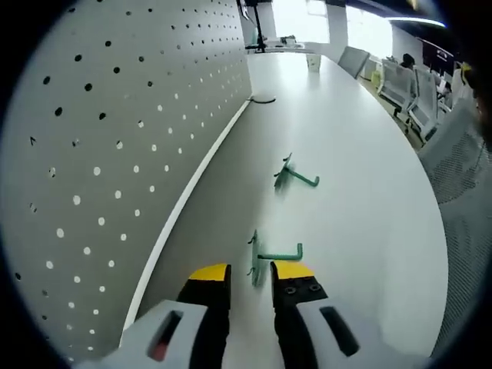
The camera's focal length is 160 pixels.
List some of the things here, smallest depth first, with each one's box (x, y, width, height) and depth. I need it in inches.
1. green pegboard hook: [248, 230, 55, 57], 4.7 in
2. green pegboard hook: [274, 153, 46, 35], 6.7 in

